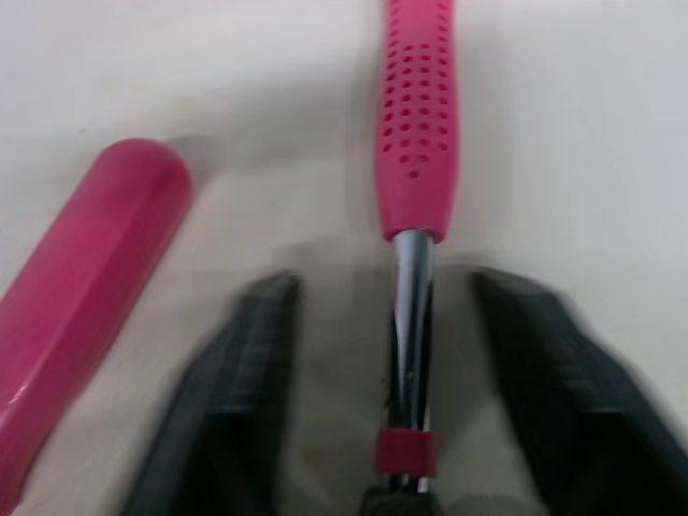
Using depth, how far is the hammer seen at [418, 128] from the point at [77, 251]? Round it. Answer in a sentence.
distance from the hammer seen at [418, 128] to the point at [77, 251] is roughly 3 inches
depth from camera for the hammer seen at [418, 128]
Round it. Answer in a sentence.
From where the picture was taken, the hammer seen at [418, 128] is about 4 inches away.
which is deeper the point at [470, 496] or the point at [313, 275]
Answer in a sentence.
Measured from the camera, the farther of the point at [470, 496] and the point at [313, 275] is the point at [313, 275].
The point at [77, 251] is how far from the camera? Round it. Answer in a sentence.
Looking through the camera, the point at [77, 251] is about 4 inches away.
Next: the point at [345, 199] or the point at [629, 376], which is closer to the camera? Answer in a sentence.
From the camera's viewpoint, the closer of the point at [345, 199] and the point at [629, 376] is the point at [629, 376].
